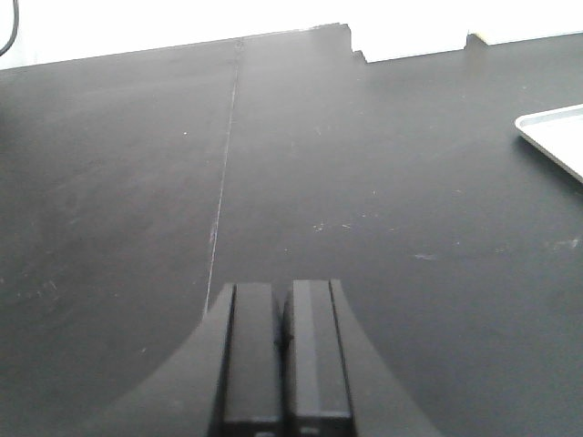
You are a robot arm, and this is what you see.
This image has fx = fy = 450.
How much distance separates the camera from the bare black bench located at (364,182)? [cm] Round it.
38 centimeters

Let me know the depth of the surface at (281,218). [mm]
357 millimeters

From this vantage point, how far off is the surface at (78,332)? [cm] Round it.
29 centimeters

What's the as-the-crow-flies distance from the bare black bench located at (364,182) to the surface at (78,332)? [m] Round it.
0.24 meters

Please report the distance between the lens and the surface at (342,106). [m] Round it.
0.51 meters

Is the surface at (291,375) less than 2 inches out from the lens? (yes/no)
no

